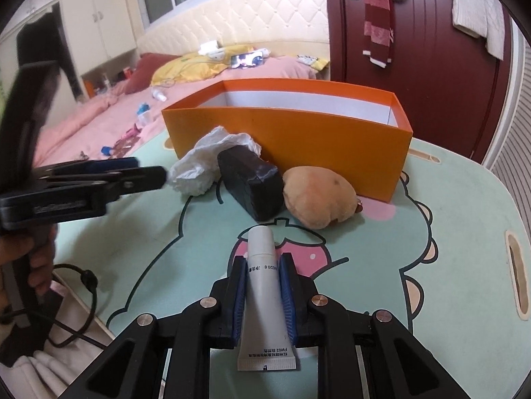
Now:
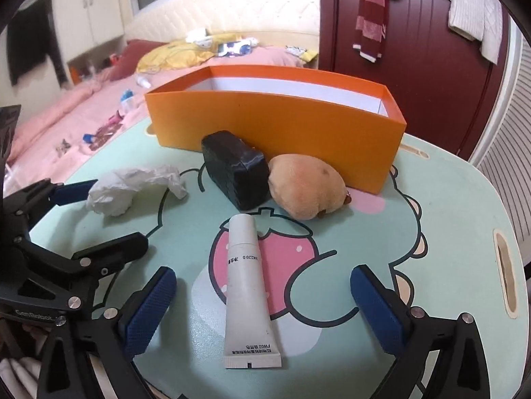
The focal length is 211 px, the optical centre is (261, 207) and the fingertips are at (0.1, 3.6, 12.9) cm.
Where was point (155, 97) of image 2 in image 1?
[171, 113]
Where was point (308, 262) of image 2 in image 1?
[321, 269]
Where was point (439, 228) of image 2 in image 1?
[450, 232]
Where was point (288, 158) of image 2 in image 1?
[301, 170]
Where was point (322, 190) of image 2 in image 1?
[334, 200]
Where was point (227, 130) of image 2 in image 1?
[242, 145]
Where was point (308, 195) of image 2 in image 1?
[321, 205]
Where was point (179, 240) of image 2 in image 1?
[200, 249]
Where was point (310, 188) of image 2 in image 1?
[322, 198]
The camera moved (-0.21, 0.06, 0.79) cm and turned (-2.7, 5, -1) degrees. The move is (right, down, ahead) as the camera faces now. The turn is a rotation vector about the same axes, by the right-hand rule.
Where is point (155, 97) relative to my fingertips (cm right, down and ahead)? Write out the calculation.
Same point in image 1: (171, 113)
Lens distortion: too large to triangulate
Estimated depth ≈ 16.8 cm
Right of the camera ≈ -10.5 cm
Down from the camera ≈ -10.8 cm
From the fingertips = (right, down, depth) - fingertips = (-10.5, -10.8, 16.8) - (0.1, 3.6, 12.9) = (-10.6, -14.4, 3.9) cm
Between the fingers? no
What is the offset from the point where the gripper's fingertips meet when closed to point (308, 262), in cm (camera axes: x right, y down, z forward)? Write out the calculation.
Same point in image 1: (321, 269)
Lens distortion: small
With the camera's turn undone = (321, 269) rotated by (2.7, -5, 1) degrees = (300, 258)
Shift in x = 300 - 308 = -8 px, too small to triangulate
Estimated depth ≈ 12.2 cm
Right of the camera ≈ 2.8 cm
Down from the camera ≈ 3.4 cm
From the fingertips = (right, down, depth) - fingertips = (2.8, 3.4, 12.2) - (0.1, 3.6, 12.9) = (2.7, -0.2, -0.7) cm
Between the fingers? maybe
